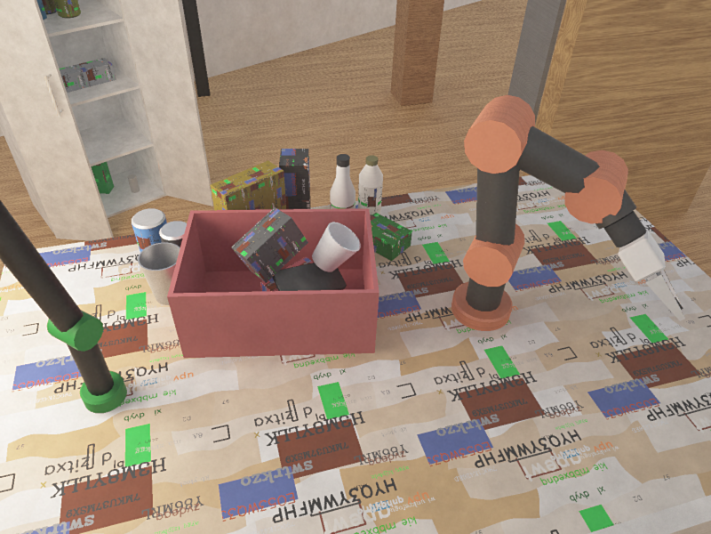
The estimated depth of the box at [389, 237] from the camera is 137cm.
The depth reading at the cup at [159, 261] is 125cm.
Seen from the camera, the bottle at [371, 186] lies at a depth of 143cm.
